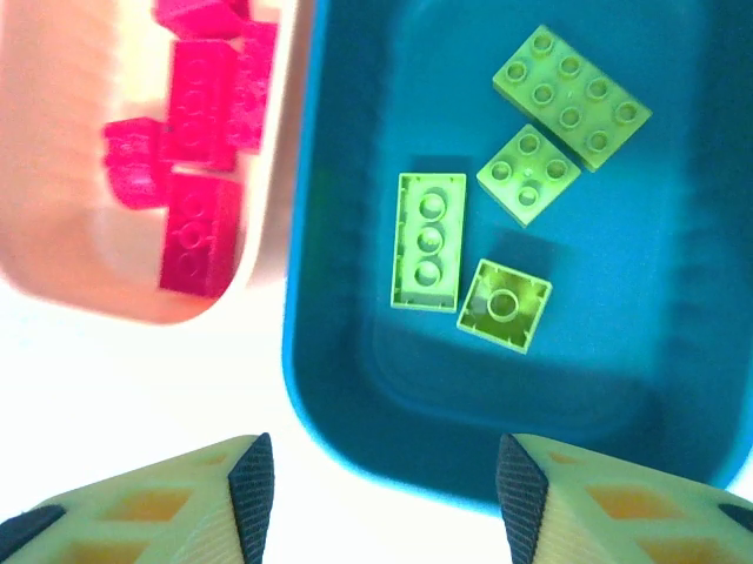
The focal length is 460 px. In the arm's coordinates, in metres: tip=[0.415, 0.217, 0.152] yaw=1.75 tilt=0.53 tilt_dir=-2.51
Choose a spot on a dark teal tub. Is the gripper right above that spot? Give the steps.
Dark teal tub: at (341, 388)
Going straight down, the gripper lands at: (455, 360)
Error right in the picture ≈ -0.050 m
Error up in the picture ≈ -0.010 m
Picture right, in the arm's axes = (cos(yaw), sin(yaw)) = (cos(1.75), sin(1.75)) = (-0.178, 0.984)
Picture up, in the arm's axes = (-sin(yaw), cos(yaw)) = (-0.984, -0.178)
Move = error right × picture right + error up × picture up = -0.050 × (-0.178, 0.984) + (-0.010) × (-0.984, -0.178) = (0.019, -0.047) m
New position = tip + move = (0.415, 0.217) + (0.019, -0.047) = (0.434, 0.170) m
Length of the move = √(0.019² + (-0.047)²) = 0.051 m
Lined up (within 0.02 m)? 0.051 ≥ 0.02, so no
